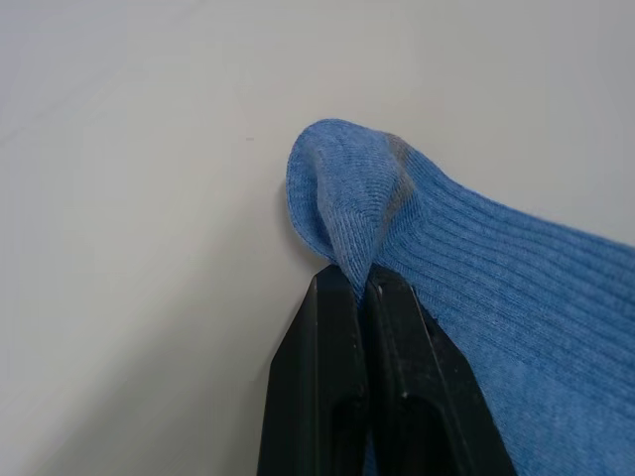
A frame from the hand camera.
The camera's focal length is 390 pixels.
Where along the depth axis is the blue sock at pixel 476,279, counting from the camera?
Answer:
The blue sock at pixel 476,279 sits about 0.097 metres away.
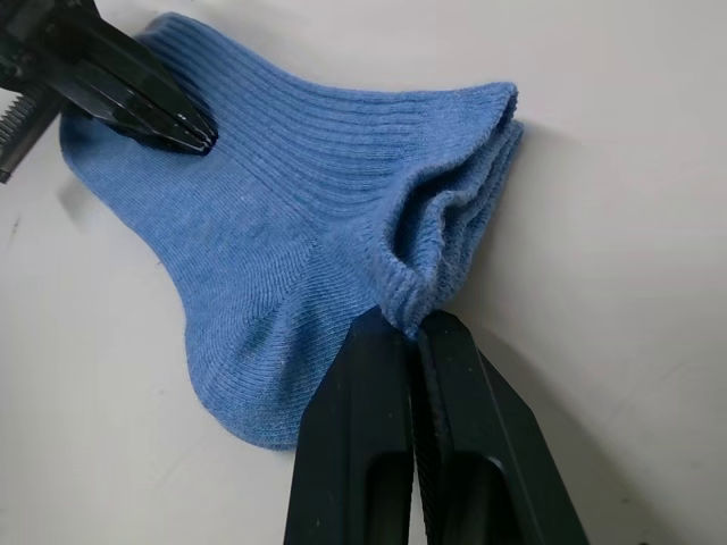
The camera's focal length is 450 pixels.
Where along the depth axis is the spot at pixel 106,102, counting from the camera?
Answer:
The spot at pixel 106,102 sits about 0.164 metres away.
